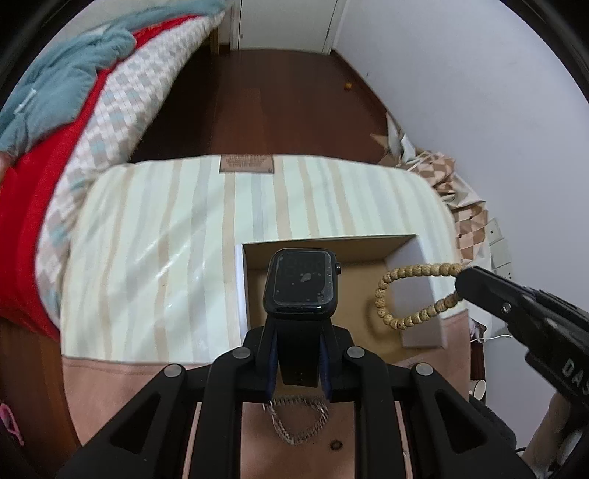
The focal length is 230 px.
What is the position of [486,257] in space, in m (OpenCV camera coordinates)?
(0.707, 0.028, 0.616)

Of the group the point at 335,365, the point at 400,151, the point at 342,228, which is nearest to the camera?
the point at 335,365

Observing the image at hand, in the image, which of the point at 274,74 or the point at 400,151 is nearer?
the point at 400,151

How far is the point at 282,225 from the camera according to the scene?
0.880ft

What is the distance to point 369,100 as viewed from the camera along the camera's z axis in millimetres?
1260

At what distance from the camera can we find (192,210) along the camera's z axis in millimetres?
253

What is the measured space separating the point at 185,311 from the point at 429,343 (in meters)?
0.25

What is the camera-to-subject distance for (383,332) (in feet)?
0.78

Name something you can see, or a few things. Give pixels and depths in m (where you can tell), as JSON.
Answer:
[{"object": "pink cloth", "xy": [110, 386]}, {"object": "open white cardboard box", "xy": [240, 280]}, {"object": "black smartwatch", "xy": [301, 282], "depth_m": 0.101}, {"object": "silver chain", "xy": [298, 424]}, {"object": "striped cream cloth", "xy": [165, 239], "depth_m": 0.234}]

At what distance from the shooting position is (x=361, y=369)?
7.0 cm

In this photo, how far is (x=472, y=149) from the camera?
635mm

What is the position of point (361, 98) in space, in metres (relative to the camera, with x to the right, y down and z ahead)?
(0.453, -1.052, 1.264)

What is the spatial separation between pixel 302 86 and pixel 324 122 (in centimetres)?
43.6

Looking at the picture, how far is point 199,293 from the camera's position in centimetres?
22.1

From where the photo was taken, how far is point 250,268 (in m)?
0.24

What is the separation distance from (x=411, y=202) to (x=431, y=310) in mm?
232

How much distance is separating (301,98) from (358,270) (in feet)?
4.16

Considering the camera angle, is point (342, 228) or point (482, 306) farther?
point (342, 228)
